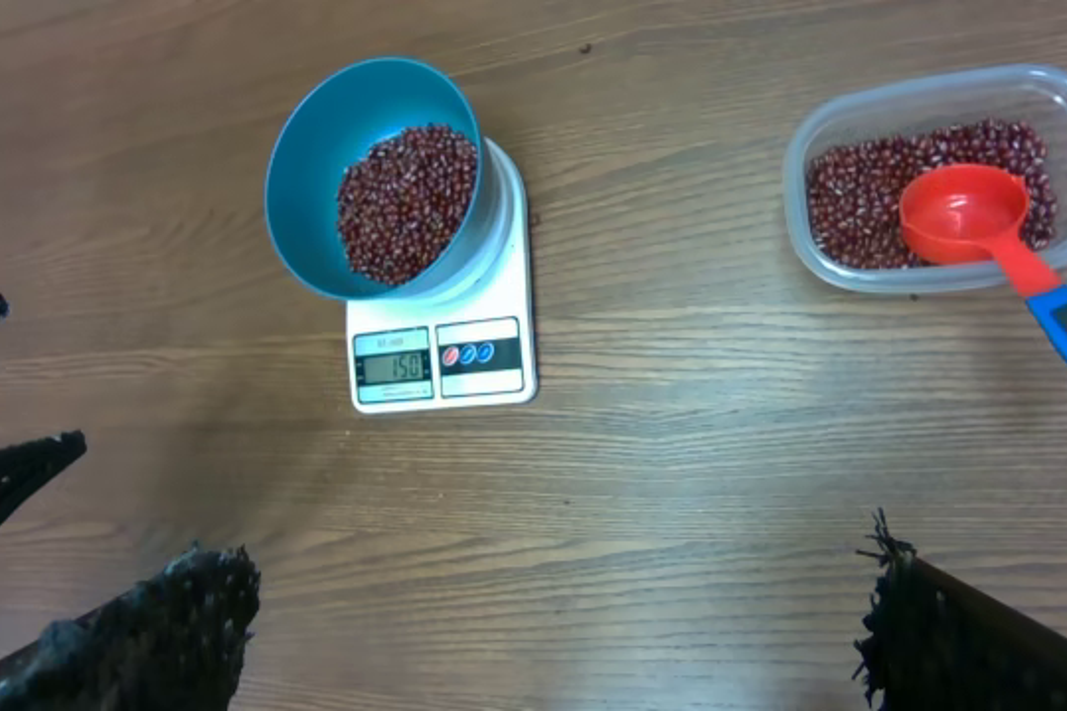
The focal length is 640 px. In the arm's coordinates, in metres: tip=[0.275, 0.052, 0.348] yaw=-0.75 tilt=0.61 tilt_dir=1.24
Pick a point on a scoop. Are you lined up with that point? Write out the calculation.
Scoop: pixel (963, 200)
Where the gripper would land if lowered straight down: (714, 466)
Gap right in the image ≈ 0.148 m
Gap up in the image ≈ 0.160 m
Image right, in the arm's axes = (cos(yaw), sin(yaw)) = (cos(-0.75), sin(-0.75)) = (0.732, -0.682)
Image up, in the arm's axes = (-sin(yaw), cos(yaw)) = (0.682, 0.732)
Move = gap right × image right + gap up × image up = 0.148 × (0.732, -0.682) + 0.160 × (0.682, 0.732) = (0.217, 0.016) m
Target = tip + move = (0.275, 0.052) + (0.217, 0.016) = (0.492, 0.068) m
Length of the move = √(0.217² + 0.016²) = 0.218 m
Lined up (within 0.02 m)? 0.218 ≥ 0.02, so no
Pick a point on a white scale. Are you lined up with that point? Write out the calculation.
White scale: pixel (441, 342)
Where the gripper would land if lowered straight down: (714, 466)
Gap right in the image ≈ -0.199 m
Gap up in the image ≈ 0.088 m
Image right, in the arm's axes = (cos(yaw), sin(yaw)) = (cos(-0.75), sin(-0.75)) = (0.732, -0.682)
Image up, in the arm's axes = (-sin(yaw), cos(yaw)) = (0.682, 0.732)
Move = gap right × image right + gap up × image up = -0.199 × (0.732, -0.682) + 0.088 × (0.682, 0.732) = (-0.086, 0.200) m
Target = tip + move = (0.275, 0.052) + (-0.086, 0.200) = (0.189, 0.252) m
Length of the move = √((-0.086)² + 0.200²) = 0.218 m
Lined up (within 0.02 m)? 0.218 ≥ 0.02, so no
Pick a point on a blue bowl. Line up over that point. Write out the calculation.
Blue bowl: pixel (388, 95)
Where the gripper would land if lowered straight down: (714, 466)
Gap right in the image ≈ -0.222 m
Gap up in the image ≈ 0.262 m
Image right, in the arm's axes = (cos(yaw), sin(yaw)) = (cos(-0.75), sin(-0.75)) = (0.732, -0.682)
Image up, in the arm's axes = (-sin(yaw), cos(yaw)) = (0.682, 0.732)
Move = gap right × image right + gap up × image up = -0.222 × (0.732, -0.682) + 0.262 × (0.682, 0.732) = (0.016, 0.343) m
Target = tip + move = (0.275, 0.052) + (0.016, 0.343) = (0.291, 0.395) m
Length of the move = √(0.016² + 0.343²) = 0.343 m
Lined up before moving (within 0.02 m)? 0.343 ≥ 0.02, so no
